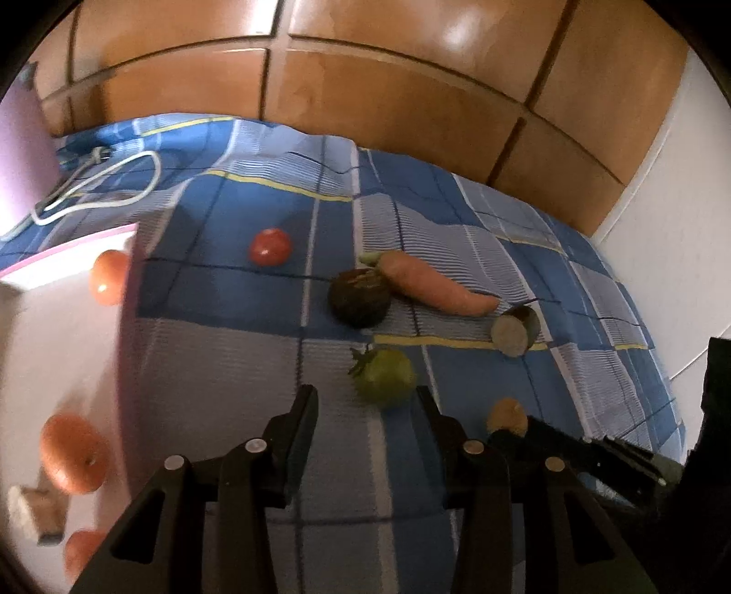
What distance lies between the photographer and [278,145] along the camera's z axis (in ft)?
0.888

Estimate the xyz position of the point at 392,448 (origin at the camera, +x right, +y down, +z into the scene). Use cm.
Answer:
(1.5, 6.8, 13.5)

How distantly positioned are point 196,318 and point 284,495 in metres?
0.127

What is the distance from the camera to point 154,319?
0.458 feet

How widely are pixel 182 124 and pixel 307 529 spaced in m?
0.458

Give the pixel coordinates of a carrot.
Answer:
[434, 286]

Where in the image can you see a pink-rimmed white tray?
(60,347)

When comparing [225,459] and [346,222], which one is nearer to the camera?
[225,459]

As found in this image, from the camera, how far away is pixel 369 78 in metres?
0.276

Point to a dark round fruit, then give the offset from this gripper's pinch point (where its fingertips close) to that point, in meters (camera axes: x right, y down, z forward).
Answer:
[360, 297], offset (-0.001, -0.047, 0.039)

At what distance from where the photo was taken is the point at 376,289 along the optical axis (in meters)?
0.175

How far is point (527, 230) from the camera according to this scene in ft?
1.116

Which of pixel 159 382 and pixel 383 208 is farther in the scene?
pixel 383 208

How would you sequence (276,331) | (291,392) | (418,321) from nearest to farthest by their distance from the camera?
(291,392) < (276,331) < (418,321)

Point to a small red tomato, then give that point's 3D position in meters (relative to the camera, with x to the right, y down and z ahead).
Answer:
(270, 247), at (-0.063, -0.048, 0.180)

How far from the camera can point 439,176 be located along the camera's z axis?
1.154 feet

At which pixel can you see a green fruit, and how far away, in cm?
[386, 377], 13.4 cm

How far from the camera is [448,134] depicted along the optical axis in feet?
1.150

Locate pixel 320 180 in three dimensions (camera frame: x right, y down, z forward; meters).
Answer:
(-0.043, -0.142, 0.261)

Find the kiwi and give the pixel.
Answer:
[506, 414]

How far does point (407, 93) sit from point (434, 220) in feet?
0.698

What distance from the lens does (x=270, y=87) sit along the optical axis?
0.889 ft

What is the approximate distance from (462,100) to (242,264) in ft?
1.260
